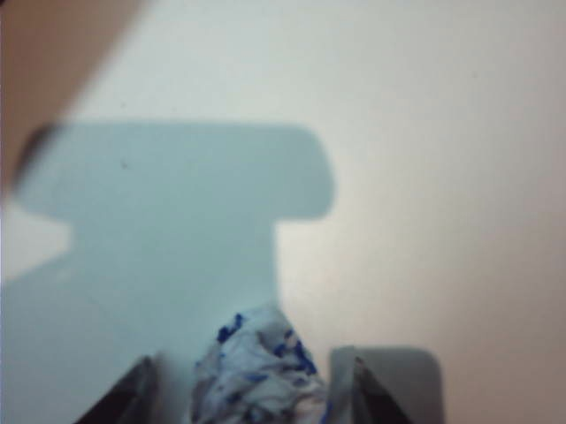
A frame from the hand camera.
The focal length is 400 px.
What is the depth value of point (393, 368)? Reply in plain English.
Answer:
Its depth is about 11.0 cm.
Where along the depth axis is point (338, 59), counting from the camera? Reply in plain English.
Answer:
The depth is 11.1 cm.
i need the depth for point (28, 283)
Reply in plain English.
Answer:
Point (28, 283) sits about 10.7 cm away.
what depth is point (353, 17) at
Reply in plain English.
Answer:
I'd estimate 11.2 cm.
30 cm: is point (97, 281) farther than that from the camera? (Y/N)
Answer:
N.
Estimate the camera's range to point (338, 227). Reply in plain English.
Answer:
11.1 cm.
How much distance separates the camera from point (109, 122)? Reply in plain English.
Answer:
About 10.8 cm from the camera.
